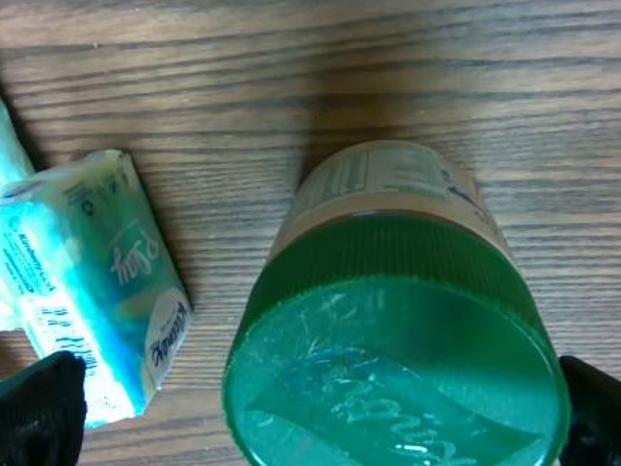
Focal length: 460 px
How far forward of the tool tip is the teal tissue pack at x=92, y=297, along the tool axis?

3.5 centimeters

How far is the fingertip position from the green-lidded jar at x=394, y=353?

2.1 centimeters

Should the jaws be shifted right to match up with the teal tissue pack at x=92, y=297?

Nope

